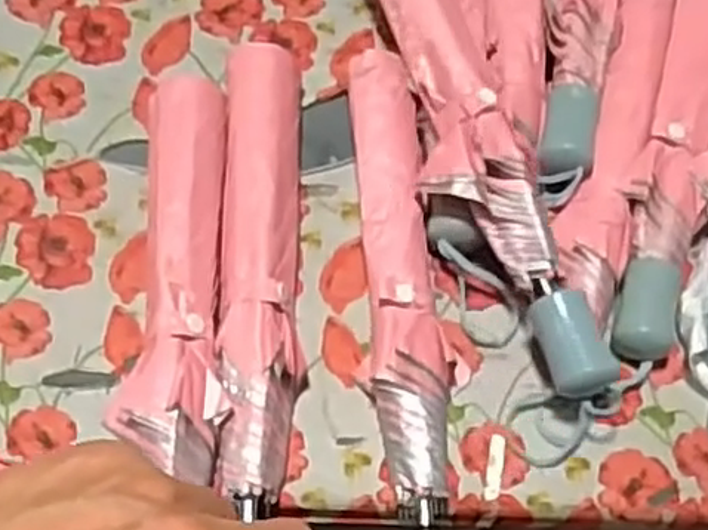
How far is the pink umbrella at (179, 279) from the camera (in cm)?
58.8
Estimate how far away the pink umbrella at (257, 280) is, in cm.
59.7
